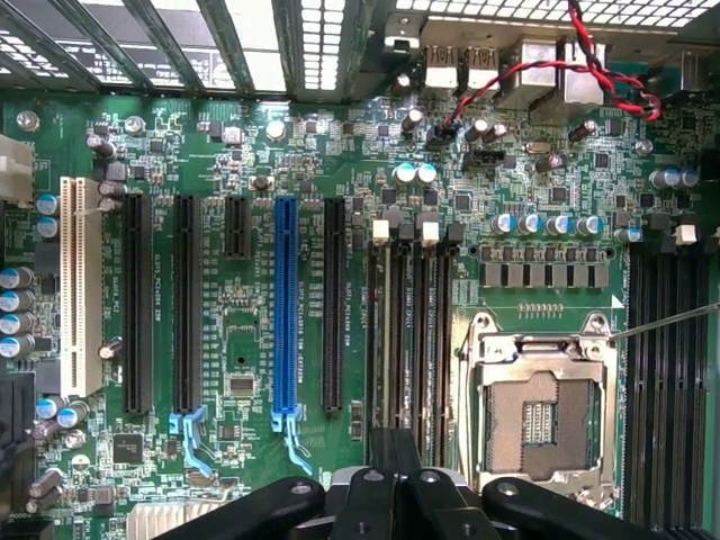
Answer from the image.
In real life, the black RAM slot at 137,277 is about 9 centimeters long.
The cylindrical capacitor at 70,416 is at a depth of 18 centimeters.
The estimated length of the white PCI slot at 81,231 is 9 centimeters.
